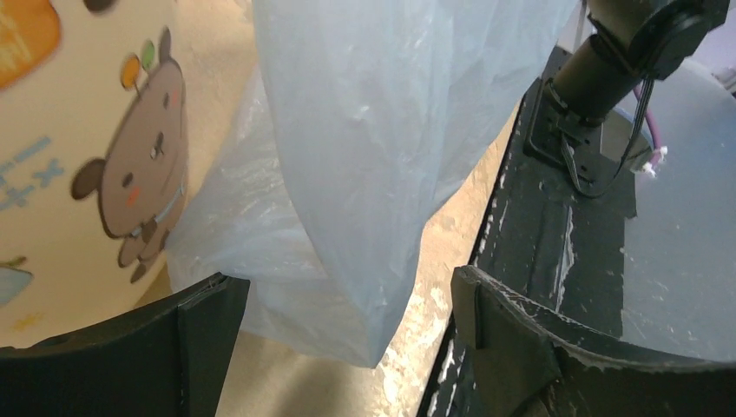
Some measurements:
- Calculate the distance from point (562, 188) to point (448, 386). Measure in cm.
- 19.9 centimeters
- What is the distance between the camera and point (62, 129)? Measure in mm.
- 79 millimeters
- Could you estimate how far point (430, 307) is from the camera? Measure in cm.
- 22.6 centimeters
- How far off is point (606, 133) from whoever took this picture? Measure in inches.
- 14.7 inches
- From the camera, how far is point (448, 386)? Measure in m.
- 0.201 meters
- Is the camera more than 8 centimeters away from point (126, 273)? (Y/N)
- Y
